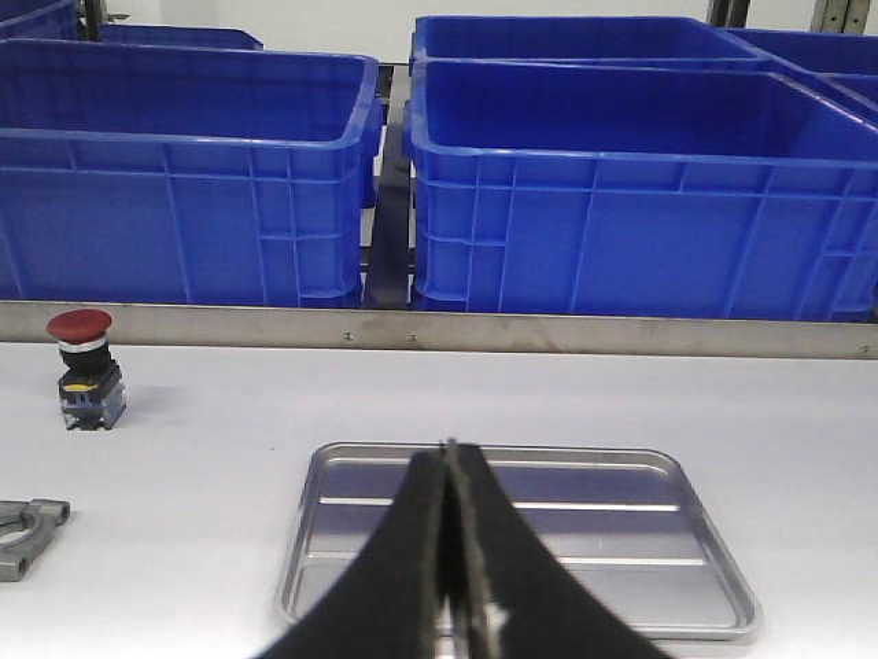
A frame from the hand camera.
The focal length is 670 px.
[request] distance from camera to the silver-grey tray @ (x=604, y=537)? Give it in millimeters. A rough figure will do. Leave out the unit.
[reply] 386
[request] Relative to the hand, does the silver-grey tray @ (x=604, y=537) fall on the left or right?
[reply] right
[request] Which way in the onboard image, up or down, gets the tool pointing at the silver-grey tray @ (x=604, y=537)?
[reply] down
